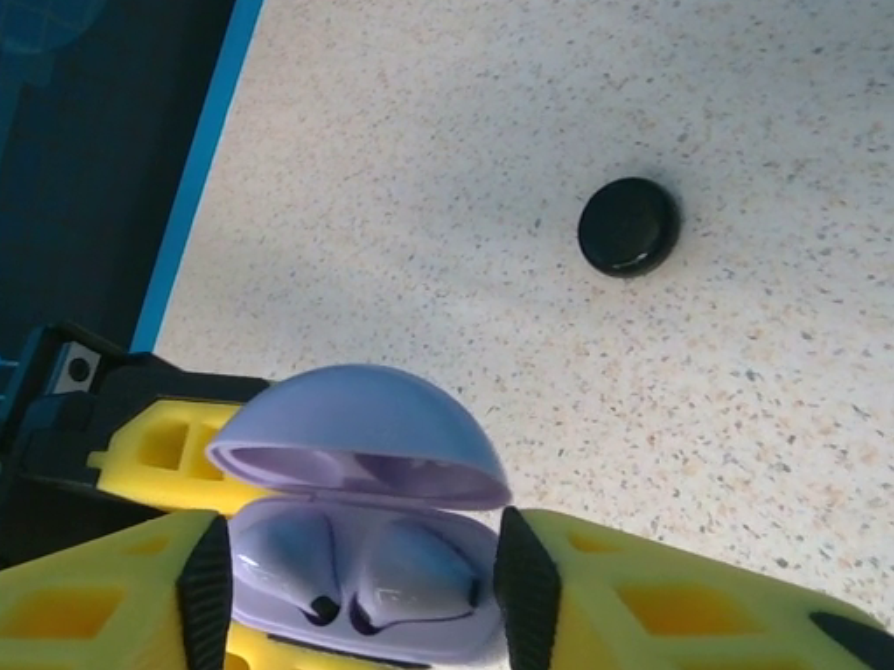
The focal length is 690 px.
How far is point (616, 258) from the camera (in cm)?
32.5
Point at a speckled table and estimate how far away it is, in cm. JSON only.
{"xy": [632, 20], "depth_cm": 36.3}
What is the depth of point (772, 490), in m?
0.274
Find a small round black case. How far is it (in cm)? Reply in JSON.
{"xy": [628, 226], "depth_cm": 32.3}
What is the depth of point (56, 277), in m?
0.694
